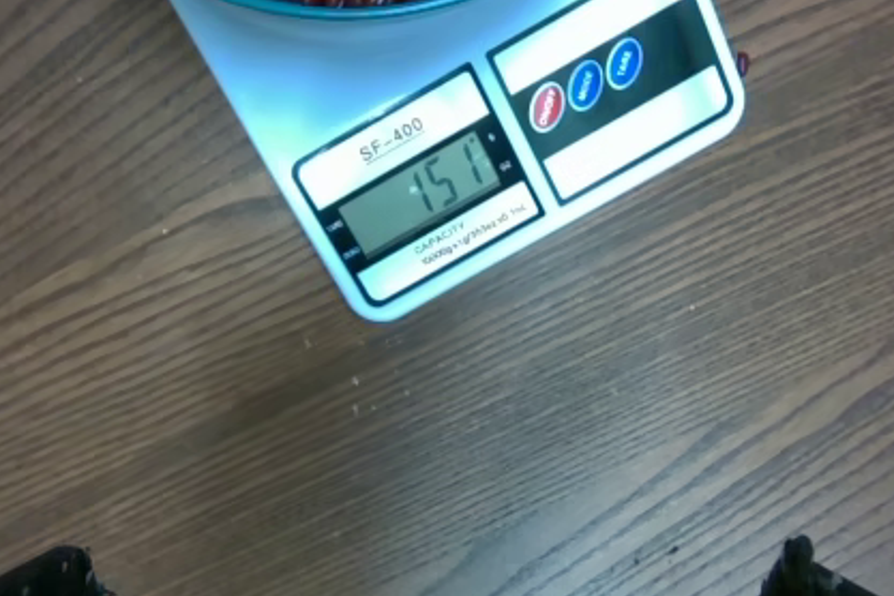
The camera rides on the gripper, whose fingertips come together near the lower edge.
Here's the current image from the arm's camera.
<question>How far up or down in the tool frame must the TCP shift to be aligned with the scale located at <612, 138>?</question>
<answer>up 3.1cm</answer>
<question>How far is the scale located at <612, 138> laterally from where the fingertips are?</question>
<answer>right 5.8cm</answer>
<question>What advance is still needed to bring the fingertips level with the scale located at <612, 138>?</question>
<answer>17.1cm</answer>
